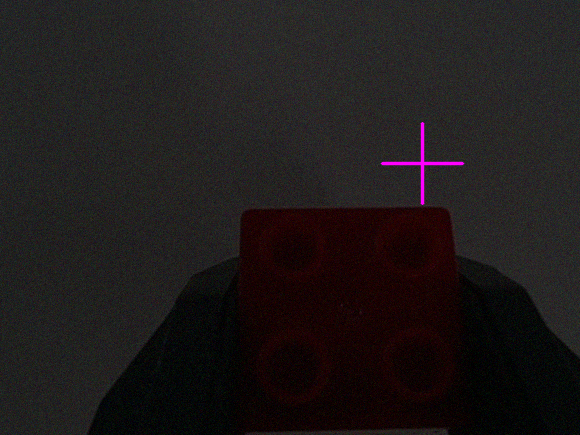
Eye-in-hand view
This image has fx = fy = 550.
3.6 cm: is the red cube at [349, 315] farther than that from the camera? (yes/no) yes
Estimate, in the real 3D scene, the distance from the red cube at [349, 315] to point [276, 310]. 1.0 cm
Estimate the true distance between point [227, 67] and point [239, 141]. 2.6 cm
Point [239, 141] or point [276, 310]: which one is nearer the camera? point [276, 310]
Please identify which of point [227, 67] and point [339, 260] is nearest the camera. point [339, 260]
